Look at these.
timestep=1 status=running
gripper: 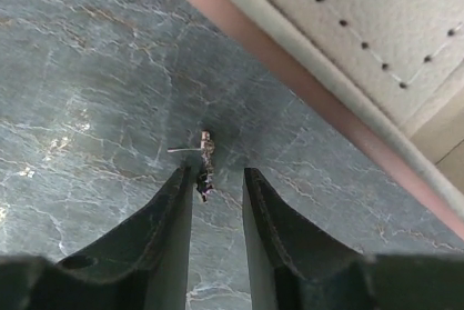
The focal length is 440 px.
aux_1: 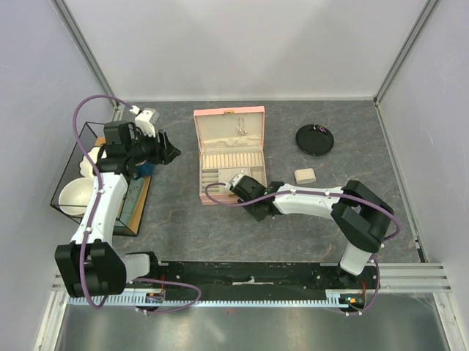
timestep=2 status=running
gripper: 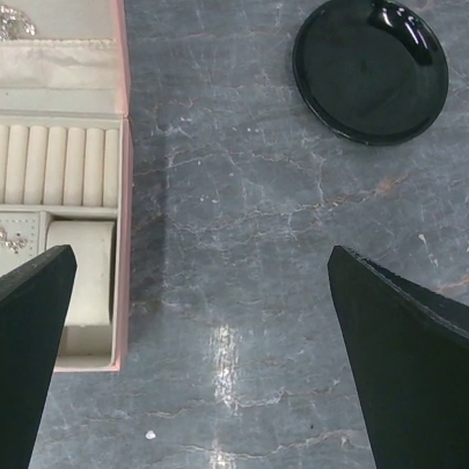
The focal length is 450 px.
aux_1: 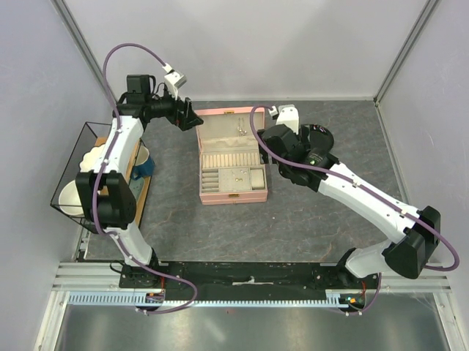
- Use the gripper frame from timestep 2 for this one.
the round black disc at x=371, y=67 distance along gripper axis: 28.8 centimetres.
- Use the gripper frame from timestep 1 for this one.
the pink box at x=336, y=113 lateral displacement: Right by 1.6 centimetres.
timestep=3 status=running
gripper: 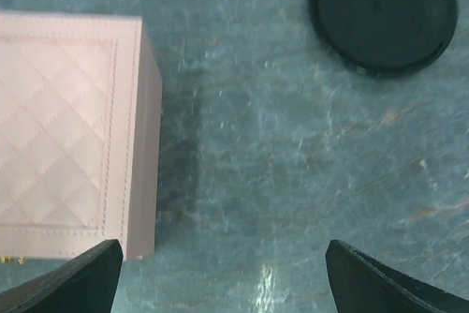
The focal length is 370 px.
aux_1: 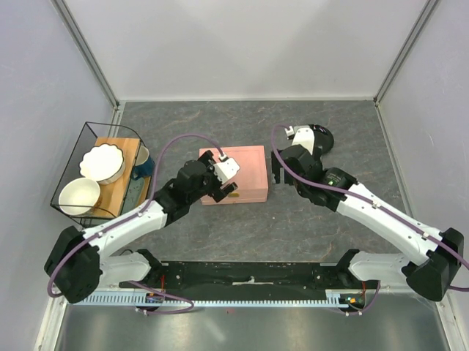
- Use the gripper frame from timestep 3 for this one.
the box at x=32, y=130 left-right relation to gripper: Left.
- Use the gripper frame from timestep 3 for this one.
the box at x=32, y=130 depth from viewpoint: 25.0 centimetres.
